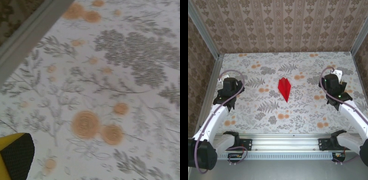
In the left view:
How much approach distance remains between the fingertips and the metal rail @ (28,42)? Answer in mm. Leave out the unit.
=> 239
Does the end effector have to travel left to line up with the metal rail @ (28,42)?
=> yes
